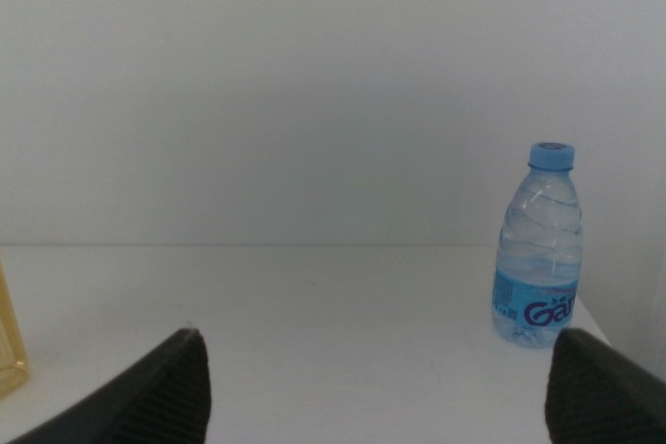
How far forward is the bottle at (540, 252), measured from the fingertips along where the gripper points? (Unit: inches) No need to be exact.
12 inches

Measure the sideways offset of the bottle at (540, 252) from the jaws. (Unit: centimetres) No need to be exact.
Right 14 centimetres

